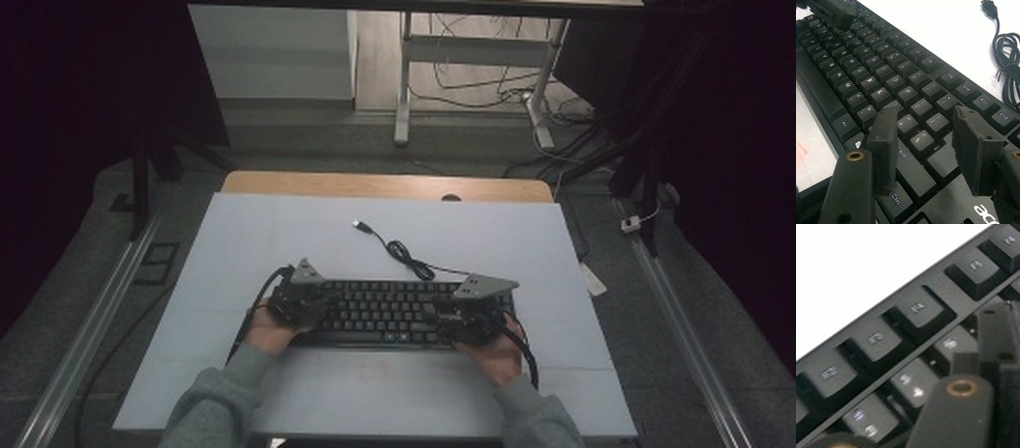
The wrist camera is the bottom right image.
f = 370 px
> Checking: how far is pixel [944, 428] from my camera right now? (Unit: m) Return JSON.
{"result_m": 0.063}
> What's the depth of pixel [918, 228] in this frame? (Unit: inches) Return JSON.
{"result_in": 7.3}
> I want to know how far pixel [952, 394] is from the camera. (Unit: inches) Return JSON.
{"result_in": 2.8}
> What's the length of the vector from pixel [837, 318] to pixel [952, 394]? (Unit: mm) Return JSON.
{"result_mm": 101}
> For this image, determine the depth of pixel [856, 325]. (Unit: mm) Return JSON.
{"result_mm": 139}
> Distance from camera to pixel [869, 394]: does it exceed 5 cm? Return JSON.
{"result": true}
